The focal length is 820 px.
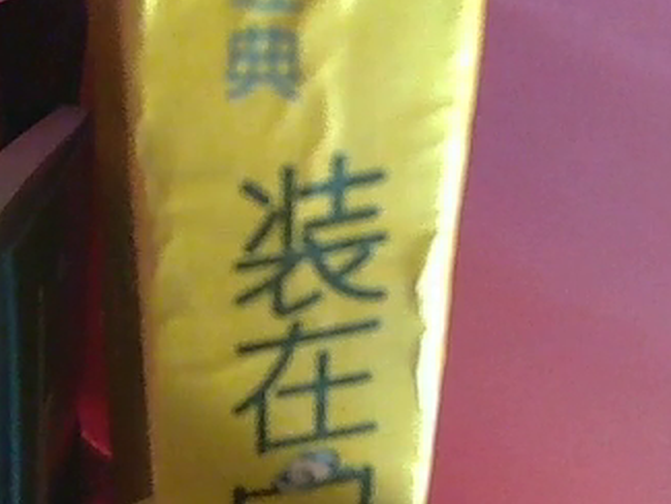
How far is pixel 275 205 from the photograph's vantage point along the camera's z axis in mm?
48

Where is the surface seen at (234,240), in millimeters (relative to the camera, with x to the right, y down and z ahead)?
(-6, -1, 48)

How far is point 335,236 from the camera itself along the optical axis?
0.164ft

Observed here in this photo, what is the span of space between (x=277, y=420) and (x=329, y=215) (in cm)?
1.4

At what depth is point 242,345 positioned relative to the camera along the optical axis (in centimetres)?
5.0

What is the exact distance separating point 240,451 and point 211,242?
14 mm

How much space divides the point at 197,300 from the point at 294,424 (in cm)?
1.1

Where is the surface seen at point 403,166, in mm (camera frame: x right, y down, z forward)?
(4, -5, 50)

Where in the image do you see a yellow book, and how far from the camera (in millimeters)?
[294,108], 47 millimeters

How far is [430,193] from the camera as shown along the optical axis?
0.165 ft

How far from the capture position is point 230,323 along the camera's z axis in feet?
0.16

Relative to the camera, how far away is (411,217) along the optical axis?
0.167 feet

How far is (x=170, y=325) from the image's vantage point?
48 mm

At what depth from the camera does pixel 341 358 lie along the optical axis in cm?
5.3
